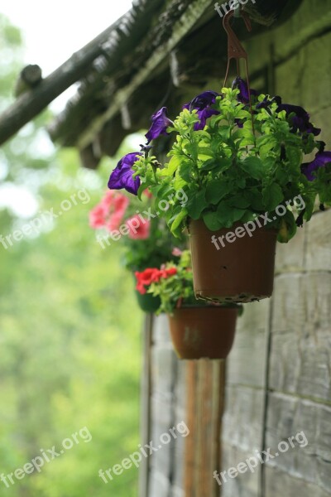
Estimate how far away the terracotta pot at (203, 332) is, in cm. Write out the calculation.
Edges: (169, 328), (236, 328)
True size ≈ 28.3 cm
Size in the image = 236 − 169 = 67 px
Focal length ≈ 1450 px
Distance = focal length × true size ÷ size in the image = 1450 × 28.3 ÷ 67 = 612.5 cm
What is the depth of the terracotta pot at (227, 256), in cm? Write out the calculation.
Edges: (191, 261), (274, 261)
True size ≈ 25.9 cm
Size in the image = 274 − 191 = 83 px
Distance = focal length × true size ÷ size in the image = 1450 × 25.9 ÷ 83 = 452.5 cm
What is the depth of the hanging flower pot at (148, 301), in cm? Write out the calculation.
Edges: (137, 301), (160, 301)
True size ≈ 12.2 cm
Size in the image = 160 − 137 = 23 px
Distance = focal length × true size ÷ size in the image = 1450 × 12.2 ÷ 23 = 769.1 cm
